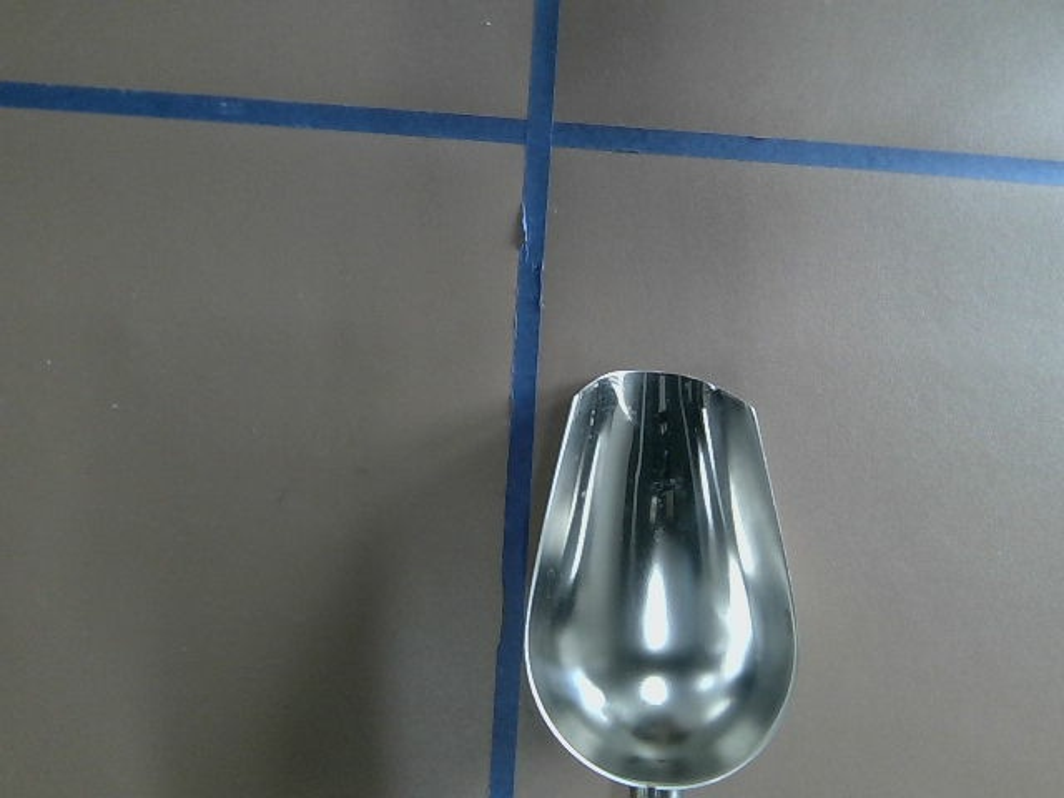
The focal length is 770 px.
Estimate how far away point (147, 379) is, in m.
0.296
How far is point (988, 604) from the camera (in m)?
0.321
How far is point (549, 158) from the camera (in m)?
0.306
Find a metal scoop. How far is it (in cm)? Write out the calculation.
Location: (659, 630)
Opposite edges: (532, 583), (788, 583)
Apparent size = 788 - 532 = 256 px
Actual size ~ 10.0 cm
Depth = focal length * actual size / apparent size = 770 * 10.0 / 256 = 30.1 cm
